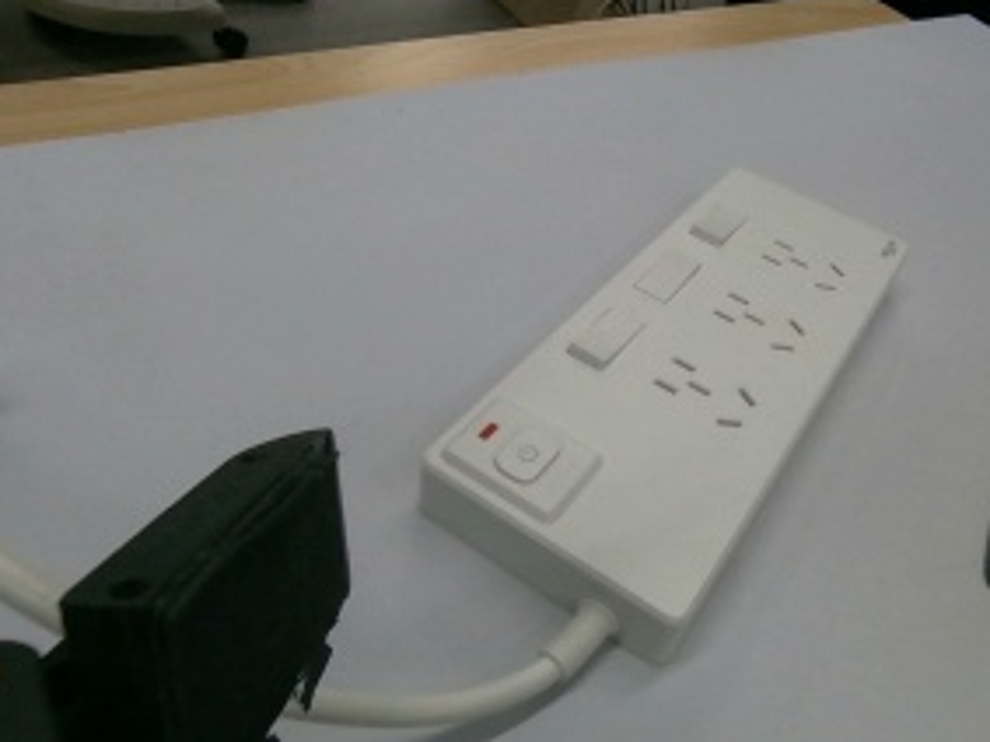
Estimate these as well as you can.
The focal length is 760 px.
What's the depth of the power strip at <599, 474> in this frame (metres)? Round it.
0.22 metres
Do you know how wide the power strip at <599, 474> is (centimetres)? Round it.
8 centimetres
